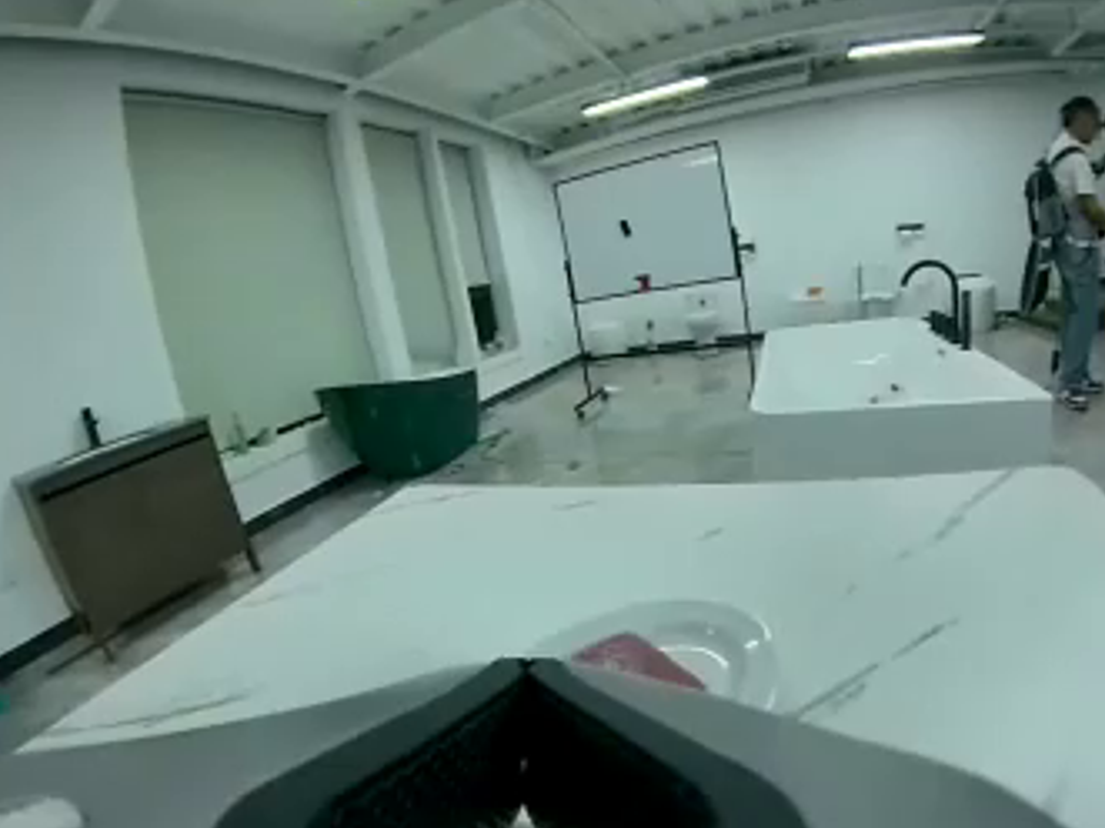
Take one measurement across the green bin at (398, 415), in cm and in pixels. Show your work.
Actual size ~ 97.2 cm
Opposite edges: (337, 437), (479, 418)
Size in pixels = sqrt((479 - 337)**2 + (437 - 418)**2) = 143 px
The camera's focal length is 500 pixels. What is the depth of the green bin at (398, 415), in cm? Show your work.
Depth = focal length * actual size / size in pixels = 500 * 97.2 / 143 = 339.9 cm
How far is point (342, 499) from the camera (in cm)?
319.6
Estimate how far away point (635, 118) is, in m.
4.892
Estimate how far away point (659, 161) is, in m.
3.206
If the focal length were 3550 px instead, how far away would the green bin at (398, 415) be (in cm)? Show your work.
Depth = focal length * actual size / size in pixels = 3550 * 97.2 / 143 = 2413.0 cm
